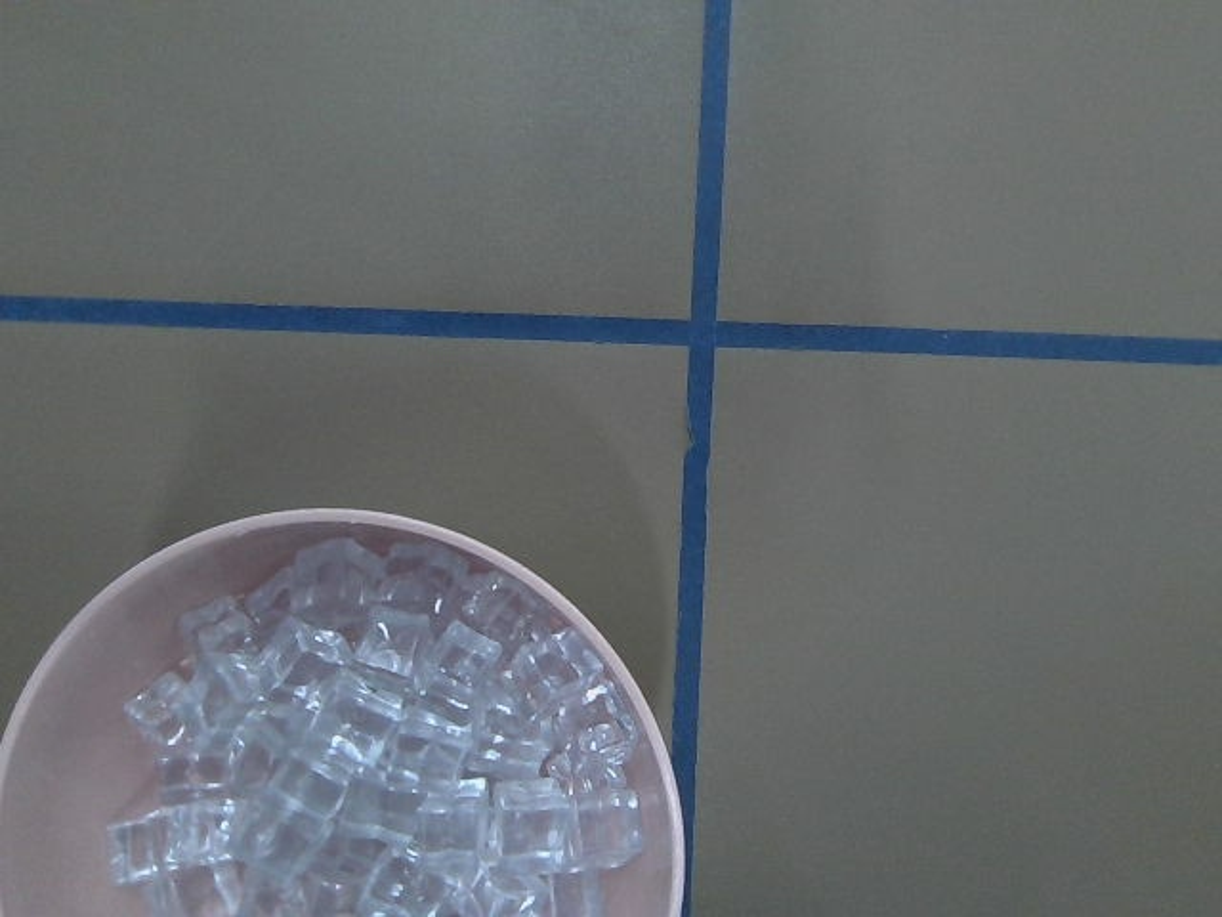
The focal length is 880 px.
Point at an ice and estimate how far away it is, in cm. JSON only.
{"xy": [531, 812], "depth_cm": 28.6}
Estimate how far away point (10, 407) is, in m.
0.346
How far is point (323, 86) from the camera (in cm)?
34.1
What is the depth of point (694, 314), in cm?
34.3
